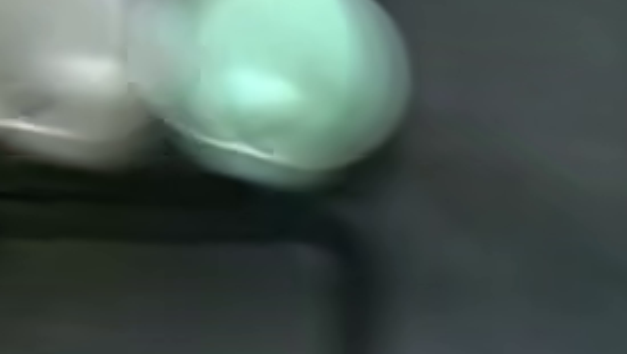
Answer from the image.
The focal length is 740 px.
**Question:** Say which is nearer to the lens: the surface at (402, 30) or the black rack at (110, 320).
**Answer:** Closer: the black rack at (110, 320)

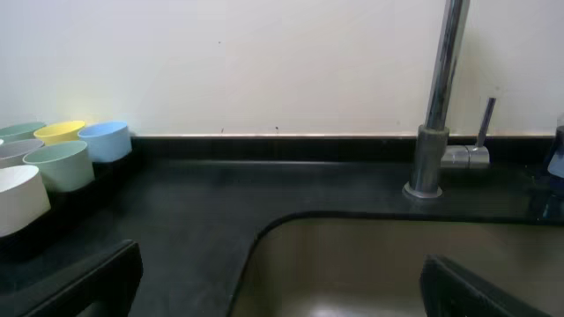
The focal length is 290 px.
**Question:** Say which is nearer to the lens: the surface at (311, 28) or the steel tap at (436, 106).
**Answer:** Closer: the steel tap at (436, 106)

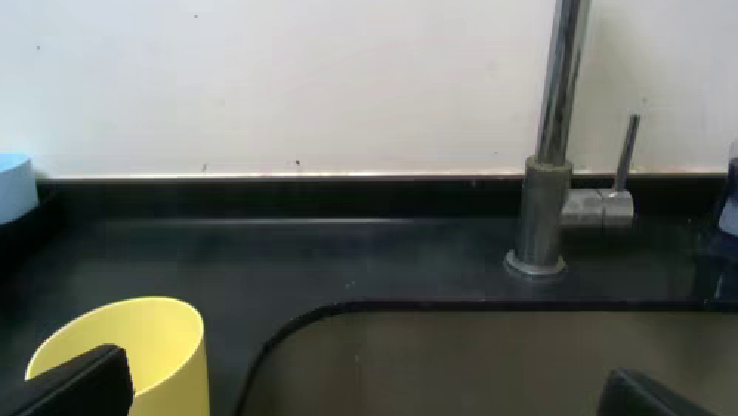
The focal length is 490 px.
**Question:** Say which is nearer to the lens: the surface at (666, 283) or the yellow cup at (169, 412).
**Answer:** Closer: the yellow cup at (169, 412)

